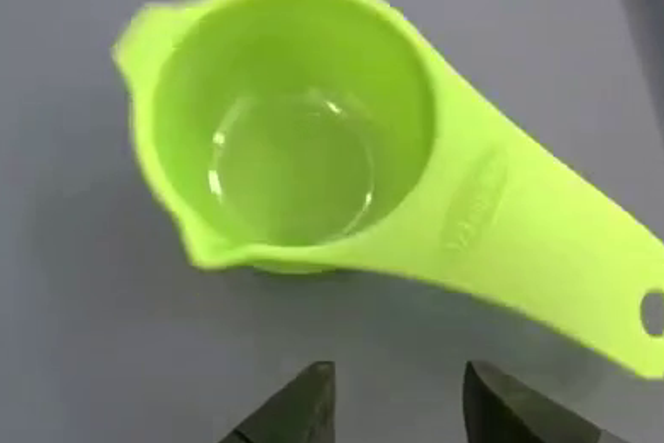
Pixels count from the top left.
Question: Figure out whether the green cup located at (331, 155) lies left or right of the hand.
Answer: left

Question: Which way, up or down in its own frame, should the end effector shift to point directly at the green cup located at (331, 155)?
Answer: up

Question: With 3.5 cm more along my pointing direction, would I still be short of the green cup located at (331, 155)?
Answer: yes

